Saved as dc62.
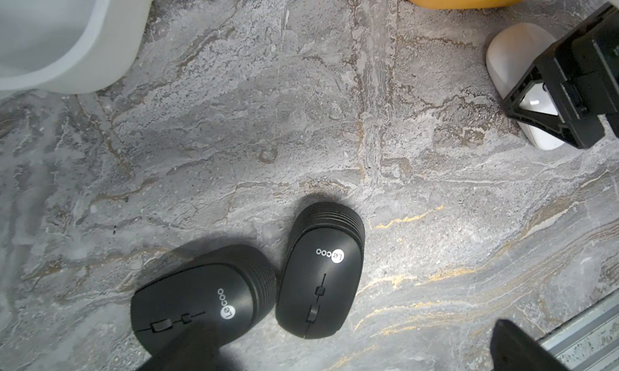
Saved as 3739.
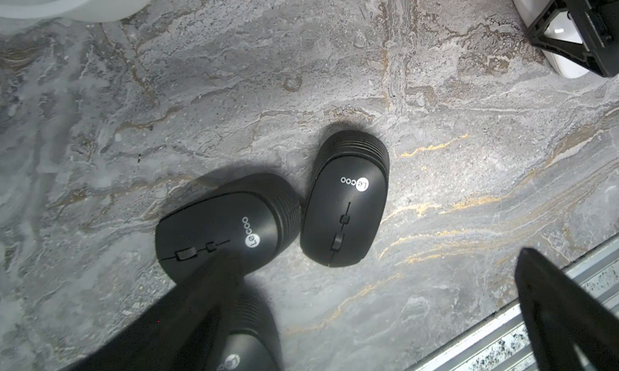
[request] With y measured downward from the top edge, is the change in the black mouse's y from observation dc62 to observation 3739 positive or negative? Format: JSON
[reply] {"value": "negative"}
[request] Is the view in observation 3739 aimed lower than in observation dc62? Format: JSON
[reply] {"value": "yes"}
